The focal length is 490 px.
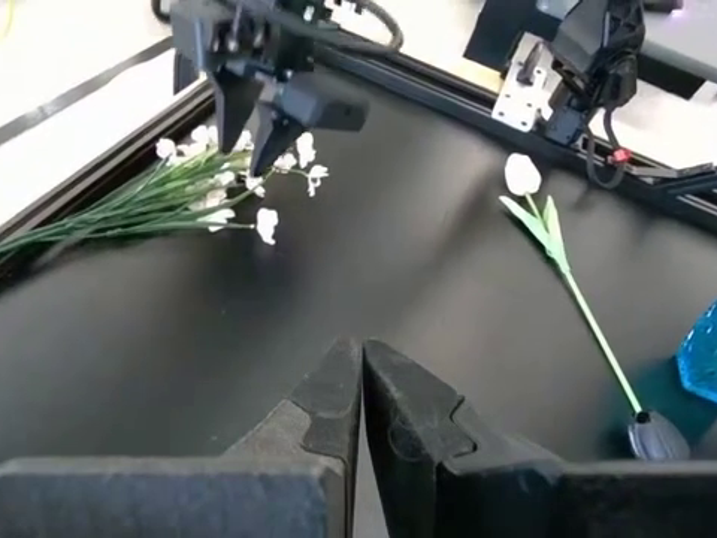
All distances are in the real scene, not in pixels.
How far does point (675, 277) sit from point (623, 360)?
15.6 centimetres

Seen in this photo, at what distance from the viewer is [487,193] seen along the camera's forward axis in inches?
21.16

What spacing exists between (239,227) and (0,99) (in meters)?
1.784

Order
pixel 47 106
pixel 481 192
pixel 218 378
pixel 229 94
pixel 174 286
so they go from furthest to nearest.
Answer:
pixel 47 106
pixel 481 192
pixel 229 94
pixel 174 286
pixel 218 378

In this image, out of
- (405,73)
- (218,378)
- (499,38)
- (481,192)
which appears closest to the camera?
(218,378)

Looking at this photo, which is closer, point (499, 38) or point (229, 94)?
point (229, 94)

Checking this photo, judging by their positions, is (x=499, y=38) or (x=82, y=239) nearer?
(x=82, y=239)

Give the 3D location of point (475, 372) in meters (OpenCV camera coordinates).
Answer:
(0.090, 0.081, 0.383)

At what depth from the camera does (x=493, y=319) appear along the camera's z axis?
424 mm

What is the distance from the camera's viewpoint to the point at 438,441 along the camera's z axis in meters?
0.063

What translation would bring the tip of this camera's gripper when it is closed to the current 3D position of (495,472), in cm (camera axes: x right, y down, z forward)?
(1.2, -0.1, -6.3)

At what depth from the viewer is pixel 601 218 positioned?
0.562 meters

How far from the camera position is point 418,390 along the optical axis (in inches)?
3.08

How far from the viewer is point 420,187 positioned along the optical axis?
51.4 cm

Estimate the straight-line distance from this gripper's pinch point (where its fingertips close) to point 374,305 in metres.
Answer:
0.289

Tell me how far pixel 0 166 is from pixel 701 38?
1807mm

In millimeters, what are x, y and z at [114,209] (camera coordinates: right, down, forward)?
(-195, -47, 371)

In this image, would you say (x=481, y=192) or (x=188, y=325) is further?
(x=481, y=192)

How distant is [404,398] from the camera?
0.076 meters

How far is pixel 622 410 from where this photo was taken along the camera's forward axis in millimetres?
399

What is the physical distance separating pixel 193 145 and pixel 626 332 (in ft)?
1.410

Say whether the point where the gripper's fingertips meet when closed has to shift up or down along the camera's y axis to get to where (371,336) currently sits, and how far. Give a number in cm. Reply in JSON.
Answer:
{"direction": "down", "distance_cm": 3.3}

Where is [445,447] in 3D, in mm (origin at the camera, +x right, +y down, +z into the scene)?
(11, 22, 61)

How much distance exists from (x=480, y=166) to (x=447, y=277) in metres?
0.186

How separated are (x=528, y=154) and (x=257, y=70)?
375mm

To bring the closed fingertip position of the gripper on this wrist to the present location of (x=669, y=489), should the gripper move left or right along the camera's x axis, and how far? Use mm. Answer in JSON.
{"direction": "right", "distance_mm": 22}

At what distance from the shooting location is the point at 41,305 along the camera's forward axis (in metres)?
0.319
